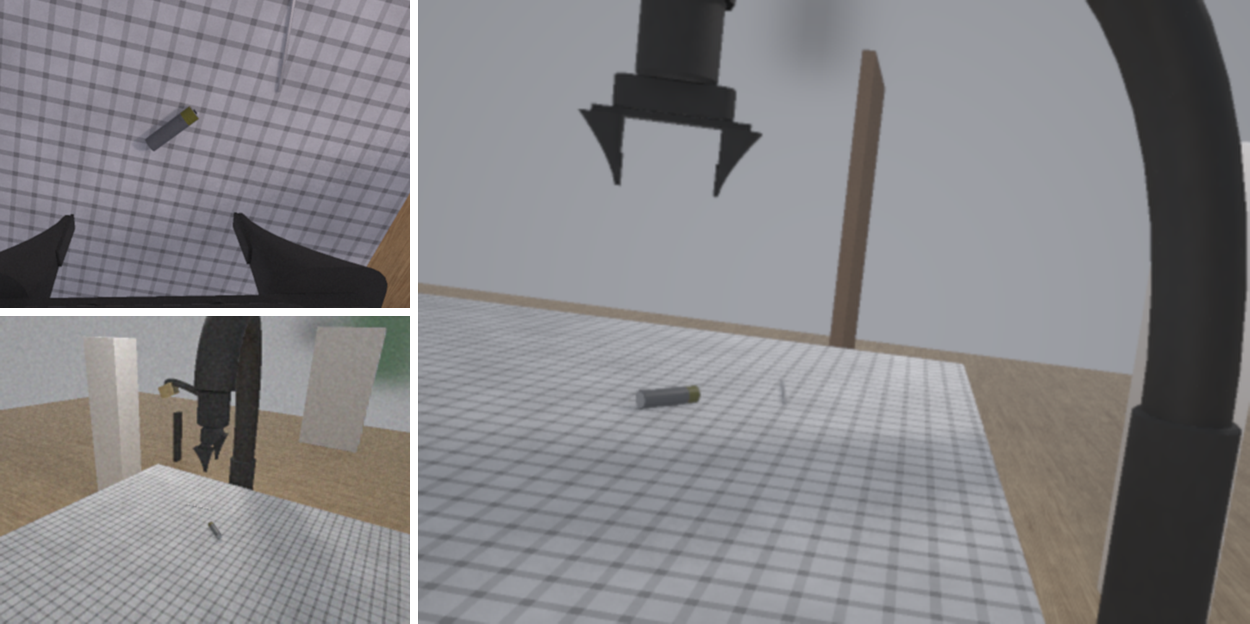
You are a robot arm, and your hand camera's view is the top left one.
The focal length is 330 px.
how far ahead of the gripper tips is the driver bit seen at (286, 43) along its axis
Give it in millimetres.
About 160 millimetres.

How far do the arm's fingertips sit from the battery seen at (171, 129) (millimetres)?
roughly 151 millimetres

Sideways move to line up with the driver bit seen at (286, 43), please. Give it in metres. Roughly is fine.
I'd say 0.11 metres to the right.

